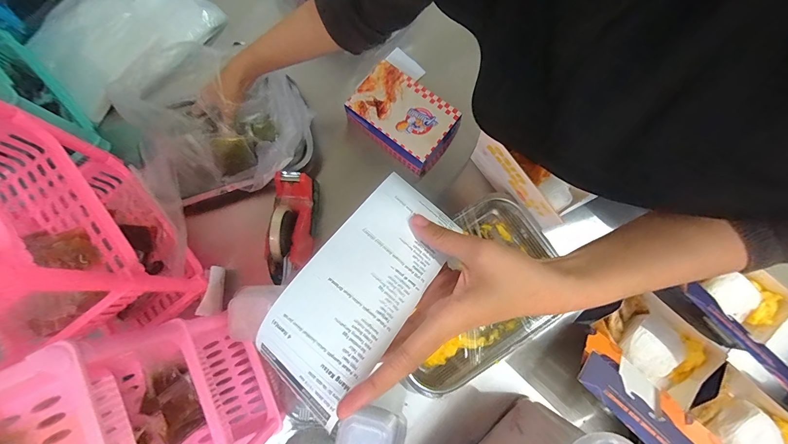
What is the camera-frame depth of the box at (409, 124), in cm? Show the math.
Edges: (361, 83), (445, 149)
Actual span parallel to the image plane ≈ 19.5 cm
Span in the image = √((445 − 361)² + (149 − 83)²) = 107 px
Focal length ≈ 350 px
Distance = focal length × actual span ÷ span in the image = 350 × 19.5 ÷ 107 = 63.8 cm
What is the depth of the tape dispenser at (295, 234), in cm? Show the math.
Edges: (296, 172), (286, 284)
Actual span parallel to the image plane ≈ 18.7 cm
Span in the image = √((296 − 286)² + (284 − 172)²) = 112 px
Distance = focal length × actual span ÷ span in the image = 350 × 18.7 ÷ 112 = 58.4 cm
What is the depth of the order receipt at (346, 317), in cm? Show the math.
Edges: (424, 196), (288, 385)
Actual span parallel to the image plane ≈ 17.2 cm
Span in the image = √((424 − 288)² + (385 − 196)²) = 233 px
Distance = focal length × actual span ÷ span in the image = 350 × 17.2 ÷ 233 = 25.8 cm
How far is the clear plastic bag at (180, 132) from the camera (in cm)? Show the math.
Edges: (174, 43), (254, 191)
Actual span parallel to the image plane ≈ 28.9 cm
Span in the image = √((254 − 174)² + (191 − 43)²) = 168 px
Distance = focal length × actual span ÷ span in the image = 350 × 28.9 ÷ 168 = 60.2 cm
